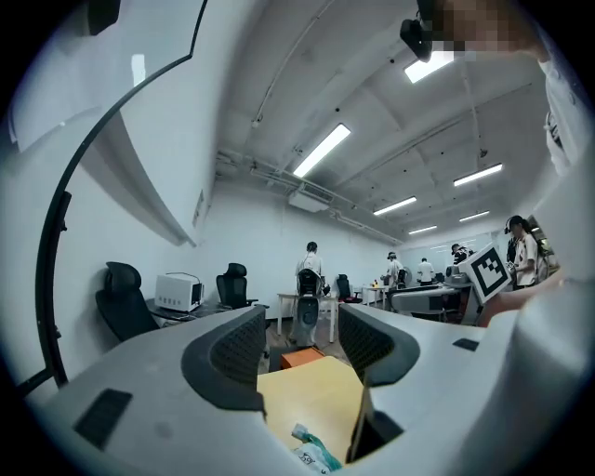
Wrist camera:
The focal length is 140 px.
Relative to the camera, point 191,178 sits at a depth of 1.3 meters.
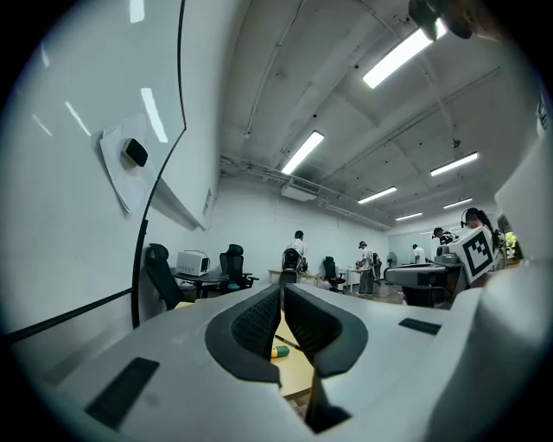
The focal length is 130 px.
Relative to the camera, point 339,159 sits at a depth of 2.9 meters.
